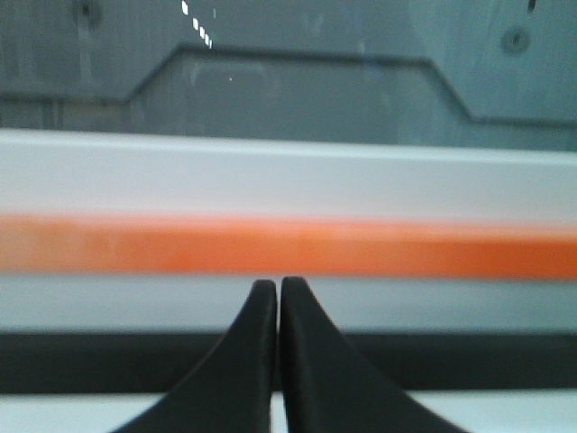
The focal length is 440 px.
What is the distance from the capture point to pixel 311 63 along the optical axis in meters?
0.920

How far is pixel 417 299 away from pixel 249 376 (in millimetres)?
193

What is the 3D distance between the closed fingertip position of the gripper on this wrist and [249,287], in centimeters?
12.4

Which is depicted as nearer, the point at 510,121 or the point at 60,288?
the point at 60,288

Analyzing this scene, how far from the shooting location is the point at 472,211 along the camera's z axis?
24.4cm

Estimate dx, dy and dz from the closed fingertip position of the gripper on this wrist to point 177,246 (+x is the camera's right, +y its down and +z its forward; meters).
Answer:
(-0.049, -0.006, 0.091)

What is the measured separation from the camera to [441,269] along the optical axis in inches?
8.89

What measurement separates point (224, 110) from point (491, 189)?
0.758m

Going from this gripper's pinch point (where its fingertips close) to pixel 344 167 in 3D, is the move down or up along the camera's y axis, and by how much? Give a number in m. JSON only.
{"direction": "up", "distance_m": 0.045}

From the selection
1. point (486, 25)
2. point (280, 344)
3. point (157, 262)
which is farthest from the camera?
point (486, 25)

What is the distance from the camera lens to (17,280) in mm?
221

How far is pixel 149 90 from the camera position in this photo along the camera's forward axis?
91.5cm

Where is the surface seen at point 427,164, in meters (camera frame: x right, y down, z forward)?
(0.078, -0.016, 0.233)

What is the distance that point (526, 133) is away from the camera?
100.4cm

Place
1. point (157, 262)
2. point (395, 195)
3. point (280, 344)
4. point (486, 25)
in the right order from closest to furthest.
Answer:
point (280, 344)
point (157, 262)
point (395, 195)
point (486, 25)

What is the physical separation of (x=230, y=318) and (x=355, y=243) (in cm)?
8.4

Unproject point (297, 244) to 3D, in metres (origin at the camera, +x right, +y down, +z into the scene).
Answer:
(0.009, 0.024, 0.219)

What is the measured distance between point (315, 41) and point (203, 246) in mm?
766

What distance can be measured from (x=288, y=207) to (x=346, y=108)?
0.761 m

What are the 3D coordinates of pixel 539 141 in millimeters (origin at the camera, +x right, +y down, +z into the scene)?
(591, -123, 1016)

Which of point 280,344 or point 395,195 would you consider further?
point 395,195

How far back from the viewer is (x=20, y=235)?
205mm

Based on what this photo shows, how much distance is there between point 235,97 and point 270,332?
882mm

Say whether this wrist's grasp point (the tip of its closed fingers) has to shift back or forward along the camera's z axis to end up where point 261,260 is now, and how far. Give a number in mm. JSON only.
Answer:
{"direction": "forward", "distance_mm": 98}

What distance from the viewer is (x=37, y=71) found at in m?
0.875

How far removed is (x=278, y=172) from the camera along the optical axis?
0.228 metres

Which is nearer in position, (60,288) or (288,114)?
(60,288)
